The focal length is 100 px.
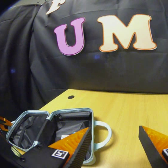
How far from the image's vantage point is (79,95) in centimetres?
81.4

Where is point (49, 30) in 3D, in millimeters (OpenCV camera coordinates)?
(-387, -574, 769)

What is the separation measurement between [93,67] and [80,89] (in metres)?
0.259

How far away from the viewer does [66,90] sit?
962 mm

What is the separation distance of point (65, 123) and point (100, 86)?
1.404ft

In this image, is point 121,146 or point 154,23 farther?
point 154,23

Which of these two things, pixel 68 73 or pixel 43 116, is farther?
pixel 68 73

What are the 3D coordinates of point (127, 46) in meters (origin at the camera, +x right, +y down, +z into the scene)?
(0.266, -0.293, 0.549)

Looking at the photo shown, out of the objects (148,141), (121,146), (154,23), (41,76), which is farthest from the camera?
(41,76)

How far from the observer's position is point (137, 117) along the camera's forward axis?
0.422 metres

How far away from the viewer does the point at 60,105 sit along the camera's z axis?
0.707m

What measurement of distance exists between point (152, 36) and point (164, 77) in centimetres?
34.8

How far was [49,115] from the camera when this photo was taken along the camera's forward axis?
46.6 cm

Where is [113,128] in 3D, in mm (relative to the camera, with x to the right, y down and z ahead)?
(126, 239, 395)

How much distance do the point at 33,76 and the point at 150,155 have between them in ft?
3.878

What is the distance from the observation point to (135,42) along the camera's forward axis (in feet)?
1.691

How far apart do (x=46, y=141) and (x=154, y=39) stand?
884 millimetres

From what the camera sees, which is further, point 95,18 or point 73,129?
point 95,18

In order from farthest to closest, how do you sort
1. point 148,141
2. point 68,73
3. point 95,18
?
point 68,73
point 95,18
point 148,141

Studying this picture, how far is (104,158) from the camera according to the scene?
255 mm

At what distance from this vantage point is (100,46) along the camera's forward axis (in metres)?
0.629

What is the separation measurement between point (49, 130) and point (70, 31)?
2.508 ft

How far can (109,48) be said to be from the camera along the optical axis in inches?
23.92
